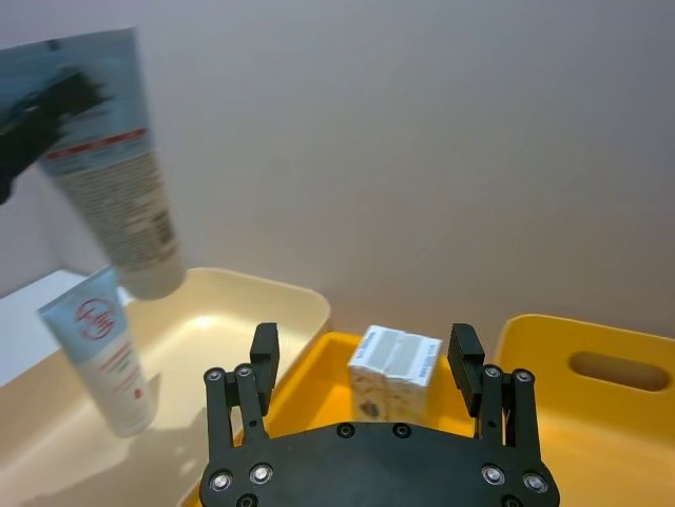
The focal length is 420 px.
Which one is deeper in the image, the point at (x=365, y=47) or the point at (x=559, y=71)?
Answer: the point at (x=365, y=47)
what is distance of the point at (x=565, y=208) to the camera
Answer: 34.5 cm
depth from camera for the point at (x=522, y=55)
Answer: 31.1 cm
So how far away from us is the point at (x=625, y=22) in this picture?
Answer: 27.7 cm
